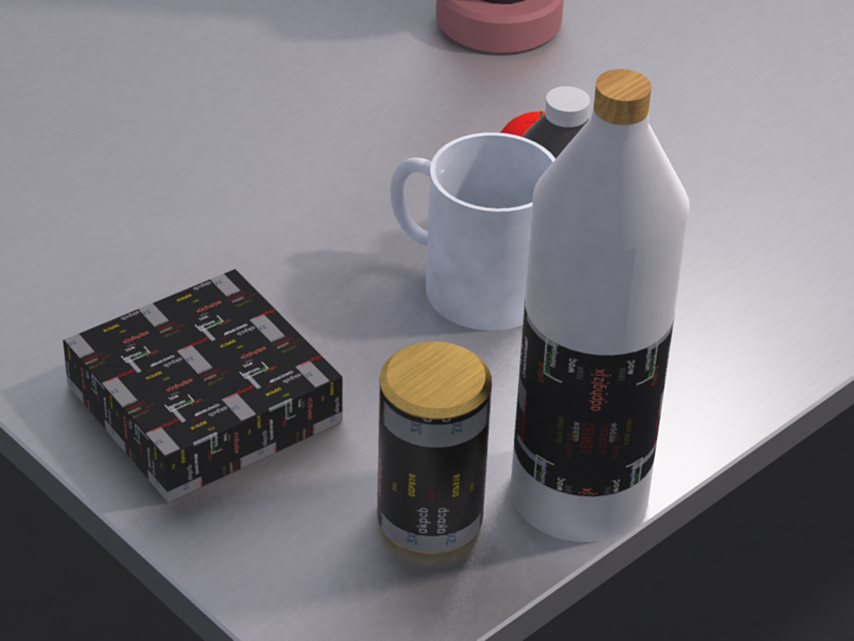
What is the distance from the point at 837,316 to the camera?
1497 millimetres

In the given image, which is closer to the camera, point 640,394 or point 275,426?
point 640,394

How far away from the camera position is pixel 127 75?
5.553ft

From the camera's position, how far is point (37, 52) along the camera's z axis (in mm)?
1714

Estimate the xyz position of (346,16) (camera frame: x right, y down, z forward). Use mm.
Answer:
(-66, -249, 1766)

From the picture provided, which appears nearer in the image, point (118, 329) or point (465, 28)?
point (118, 329)

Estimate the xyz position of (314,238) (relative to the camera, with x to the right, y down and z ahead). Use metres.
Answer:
(-0.081, -0.059, 1.545)

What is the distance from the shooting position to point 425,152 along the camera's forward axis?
1628mm

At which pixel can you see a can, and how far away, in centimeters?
(433,446), 125.2 centimeters

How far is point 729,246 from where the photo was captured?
5.095 feet

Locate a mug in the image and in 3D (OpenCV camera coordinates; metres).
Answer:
(472,236), at (0.030, -0.056, 1.424)

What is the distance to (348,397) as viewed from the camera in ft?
4.661

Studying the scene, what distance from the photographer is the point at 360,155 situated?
1622mm

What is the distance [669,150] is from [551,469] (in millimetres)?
422

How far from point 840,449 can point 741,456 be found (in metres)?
1.384

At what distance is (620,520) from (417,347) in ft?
0.562

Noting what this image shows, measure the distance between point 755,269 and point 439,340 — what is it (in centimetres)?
24.1

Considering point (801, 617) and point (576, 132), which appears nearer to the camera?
point (576, 132)

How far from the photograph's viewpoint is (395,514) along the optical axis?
4.267 feet
